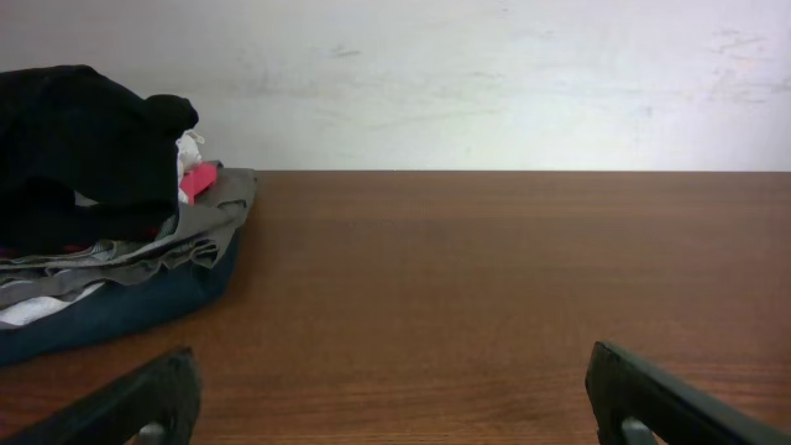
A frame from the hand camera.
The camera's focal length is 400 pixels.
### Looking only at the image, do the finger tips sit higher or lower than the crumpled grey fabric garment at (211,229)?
lower

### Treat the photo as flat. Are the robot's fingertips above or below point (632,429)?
above

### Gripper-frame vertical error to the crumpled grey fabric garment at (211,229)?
down: 8.3 cm

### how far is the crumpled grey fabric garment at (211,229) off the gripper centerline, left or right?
left: 15.8 cm

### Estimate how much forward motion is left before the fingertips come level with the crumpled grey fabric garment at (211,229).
roughly 23.4 cm

